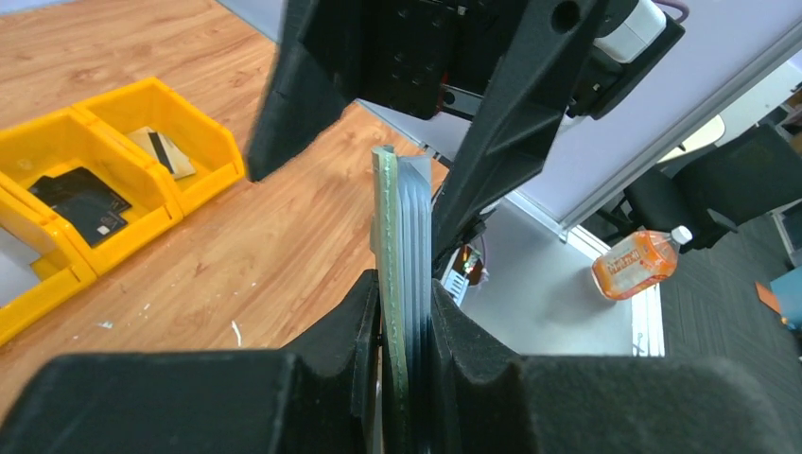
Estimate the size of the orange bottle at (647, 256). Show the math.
True span ~ 19.9 cm
Opposite edges: (597, 283), (691, 234)
Apparent span = sqrt((691 - 597)**2 + (283 - 234)**2) = 106 px
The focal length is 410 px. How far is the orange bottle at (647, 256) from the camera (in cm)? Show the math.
Depth = focal length * true span / apparent span = 410 * 19.9 / 106 = 77.0 cm
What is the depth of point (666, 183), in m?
2.406
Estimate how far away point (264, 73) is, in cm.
80.5
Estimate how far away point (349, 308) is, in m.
0.108
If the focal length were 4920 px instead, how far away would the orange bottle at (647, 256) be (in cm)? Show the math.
Depth = focal length * true span / apparent span = 4920 * 19.9 / 106 = 923.7 cm
